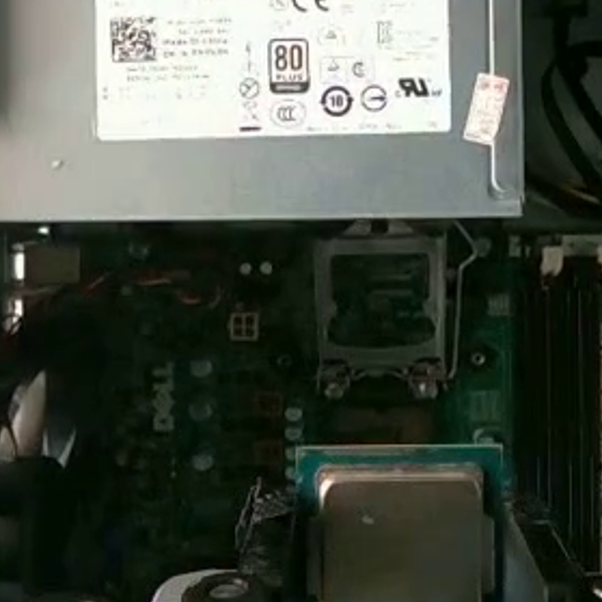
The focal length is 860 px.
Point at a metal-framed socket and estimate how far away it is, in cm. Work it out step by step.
Location: (376, 305)
Opposite edges: (316, 305), (443, 305)
Size in the image = 443 - 316 = 127 px
Actual size ≈ 4.8 cm
Depth = focal length · actual size / size in the image = 860 · 4.8 / 127 = 32.5 cm
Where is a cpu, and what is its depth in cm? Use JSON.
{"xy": [402, 546], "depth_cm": 15.0}
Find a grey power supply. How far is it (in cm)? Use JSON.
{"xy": [227, 39], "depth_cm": 18.8}
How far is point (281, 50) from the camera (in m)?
0.19
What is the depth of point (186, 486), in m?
0.33
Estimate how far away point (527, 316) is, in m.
0.33
